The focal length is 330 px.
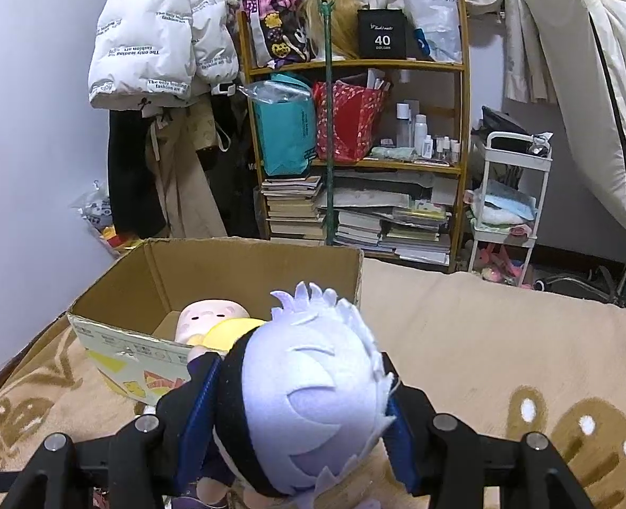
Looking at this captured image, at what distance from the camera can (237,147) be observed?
1.154 m

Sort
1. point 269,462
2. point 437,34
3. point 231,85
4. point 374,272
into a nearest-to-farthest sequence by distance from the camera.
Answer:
1. point 269,462
2. point 374,272
3. point 437,34
4. point 231,85

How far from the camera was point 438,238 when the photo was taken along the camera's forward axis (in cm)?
107.8

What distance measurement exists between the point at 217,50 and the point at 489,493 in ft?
3.561

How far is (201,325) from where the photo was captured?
0.954 ft

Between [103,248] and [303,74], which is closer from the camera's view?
[303,74]

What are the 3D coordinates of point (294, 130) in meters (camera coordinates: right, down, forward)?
(-0.054, -0.380, 0.955)

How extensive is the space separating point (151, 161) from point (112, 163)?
141 mm

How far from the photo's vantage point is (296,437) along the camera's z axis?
7.6 centimetres

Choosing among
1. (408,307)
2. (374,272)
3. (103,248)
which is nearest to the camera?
(408,307)

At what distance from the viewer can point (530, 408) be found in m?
0.241

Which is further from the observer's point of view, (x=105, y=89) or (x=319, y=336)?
(x=105, y=89)

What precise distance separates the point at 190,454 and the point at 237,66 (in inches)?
41.64

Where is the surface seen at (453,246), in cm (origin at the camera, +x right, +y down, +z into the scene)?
(48.3, -3.4, 105.1)

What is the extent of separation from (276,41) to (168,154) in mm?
506

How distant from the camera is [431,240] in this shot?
3.559 feet

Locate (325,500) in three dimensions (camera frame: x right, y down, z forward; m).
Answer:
(0.012, 0.187, 0.199)

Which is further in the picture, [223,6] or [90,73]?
[223,6]

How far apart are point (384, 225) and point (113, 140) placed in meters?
0.970

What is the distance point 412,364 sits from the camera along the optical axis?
0.314m

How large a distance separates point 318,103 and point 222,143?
15.80 inches

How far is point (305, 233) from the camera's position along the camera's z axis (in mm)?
1164

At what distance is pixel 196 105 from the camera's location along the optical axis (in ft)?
3.248
